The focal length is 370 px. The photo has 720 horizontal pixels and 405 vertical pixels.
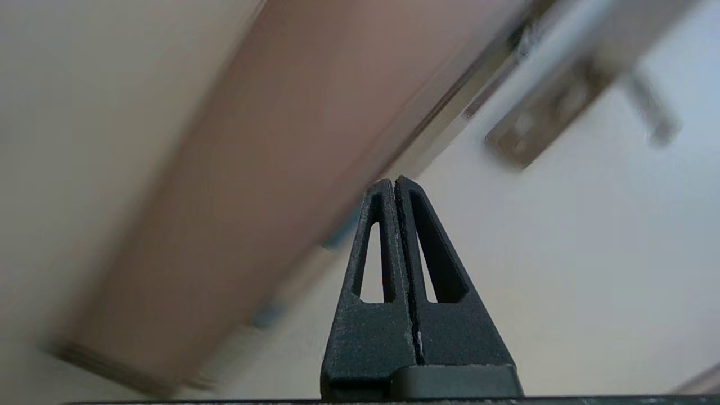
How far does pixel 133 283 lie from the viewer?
0.702 m

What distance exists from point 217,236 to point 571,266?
0.624 metres

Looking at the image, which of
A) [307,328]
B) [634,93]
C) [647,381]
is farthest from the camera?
[647,381]

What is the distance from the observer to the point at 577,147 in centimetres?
51.9

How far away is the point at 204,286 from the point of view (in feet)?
2.355

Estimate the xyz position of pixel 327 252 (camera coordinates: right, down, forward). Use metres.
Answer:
(-0.056, 0.074, 0.609)

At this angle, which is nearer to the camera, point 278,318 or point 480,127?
point 480,127

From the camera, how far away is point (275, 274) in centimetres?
69.6

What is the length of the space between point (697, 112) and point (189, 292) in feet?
2.924

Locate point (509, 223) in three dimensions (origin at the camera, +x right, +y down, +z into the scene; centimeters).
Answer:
(22.9, 2.3, 56.6)

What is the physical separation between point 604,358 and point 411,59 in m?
0.706

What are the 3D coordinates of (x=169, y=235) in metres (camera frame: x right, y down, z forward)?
(-0.350, 0.050, 0.662)

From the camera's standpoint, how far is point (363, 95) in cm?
58.6

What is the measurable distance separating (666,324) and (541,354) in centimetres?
24.7

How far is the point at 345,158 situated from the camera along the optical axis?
0.625 m

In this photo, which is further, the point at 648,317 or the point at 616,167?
the point at 648,317

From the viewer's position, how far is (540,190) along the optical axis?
54.5 cm

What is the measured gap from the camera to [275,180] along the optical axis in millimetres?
630

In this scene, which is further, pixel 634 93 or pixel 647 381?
pixel 647 381

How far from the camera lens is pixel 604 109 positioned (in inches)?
19.69

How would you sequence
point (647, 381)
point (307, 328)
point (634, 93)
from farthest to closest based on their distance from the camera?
point (647, 381)
point (307, 328)
point (634, 93)

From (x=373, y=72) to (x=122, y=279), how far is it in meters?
0.605

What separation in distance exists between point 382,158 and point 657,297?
57.3 cm
